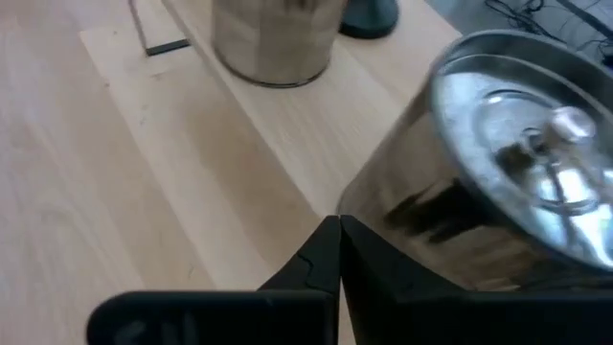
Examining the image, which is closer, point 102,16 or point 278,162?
point 278,162

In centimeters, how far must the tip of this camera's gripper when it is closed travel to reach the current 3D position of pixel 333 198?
4.5

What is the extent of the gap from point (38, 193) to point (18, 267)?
6.3 cm

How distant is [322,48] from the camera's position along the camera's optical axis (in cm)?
17.6

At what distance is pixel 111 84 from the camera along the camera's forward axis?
12.96 inches

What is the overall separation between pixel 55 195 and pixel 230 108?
18.0 cm

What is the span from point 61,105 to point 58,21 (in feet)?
0.413

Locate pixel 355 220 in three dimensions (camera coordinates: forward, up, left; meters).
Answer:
(0.101, -0.015, -0.016)

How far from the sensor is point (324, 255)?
0.073m

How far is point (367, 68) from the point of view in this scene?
201mm

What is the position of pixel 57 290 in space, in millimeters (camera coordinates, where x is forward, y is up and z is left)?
(235, -89, 191)

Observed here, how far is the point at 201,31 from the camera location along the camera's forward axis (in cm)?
18.9

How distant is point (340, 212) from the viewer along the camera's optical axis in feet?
0.500

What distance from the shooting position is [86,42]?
349 mm

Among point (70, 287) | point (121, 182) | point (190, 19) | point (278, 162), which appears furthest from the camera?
point (121, 182)

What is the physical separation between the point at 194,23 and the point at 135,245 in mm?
185

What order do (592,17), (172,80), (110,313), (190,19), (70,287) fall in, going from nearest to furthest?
1. (110,313)
2. (190,19)
3. (70,287)
4. (172,80)
5. (592,17)

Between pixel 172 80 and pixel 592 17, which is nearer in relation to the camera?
pixel 172 80

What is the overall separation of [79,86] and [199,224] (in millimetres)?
201

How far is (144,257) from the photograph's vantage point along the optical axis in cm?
25.7

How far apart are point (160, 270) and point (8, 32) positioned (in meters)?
0.320

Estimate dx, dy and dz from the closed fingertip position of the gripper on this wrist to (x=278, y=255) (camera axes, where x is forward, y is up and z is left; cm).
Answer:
(17.0, -5.4, 3.7)

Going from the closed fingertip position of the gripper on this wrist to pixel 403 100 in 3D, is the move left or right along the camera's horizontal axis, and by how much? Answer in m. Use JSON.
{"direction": "right", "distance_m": 0.050}

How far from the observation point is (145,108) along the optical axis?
323mm

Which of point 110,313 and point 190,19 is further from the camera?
point 190,19

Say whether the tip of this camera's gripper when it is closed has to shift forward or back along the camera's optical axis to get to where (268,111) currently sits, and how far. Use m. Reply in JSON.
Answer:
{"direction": "forward", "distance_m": 0.062}

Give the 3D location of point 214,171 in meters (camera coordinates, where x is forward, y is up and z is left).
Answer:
(0.306, 0.003, 0.092)
